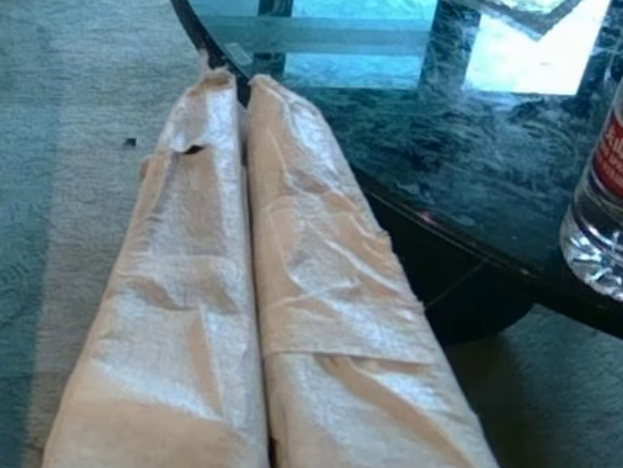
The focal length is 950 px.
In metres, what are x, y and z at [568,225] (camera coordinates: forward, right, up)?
(0.514, 0.128, 0.006)

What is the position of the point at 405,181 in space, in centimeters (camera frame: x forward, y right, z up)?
(55.3, 5.0, 3.0)

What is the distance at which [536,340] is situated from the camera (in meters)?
1.078

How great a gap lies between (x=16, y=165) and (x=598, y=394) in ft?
2.364

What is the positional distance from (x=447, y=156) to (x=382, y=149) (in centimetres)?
3.8

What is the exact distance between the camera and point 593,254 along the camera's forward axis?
0.495 m

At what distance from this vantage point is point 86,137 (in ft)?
4.022

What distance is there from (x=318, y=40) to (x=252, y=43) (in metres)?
0.046

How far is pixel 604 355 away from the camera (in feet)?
3.525

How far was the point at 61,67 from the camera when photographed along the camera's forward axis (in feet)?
4.361

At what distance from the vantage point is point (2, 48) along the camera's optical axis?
1348 mm

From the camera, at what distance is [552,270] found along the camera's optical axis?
0.512m

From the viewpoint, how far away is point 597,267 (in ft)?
1.632

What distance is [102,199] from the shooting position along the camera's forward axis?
1.141 metres

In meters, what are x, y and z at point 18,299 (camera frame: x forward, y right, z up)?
(1.008, -0.326, -0.074)
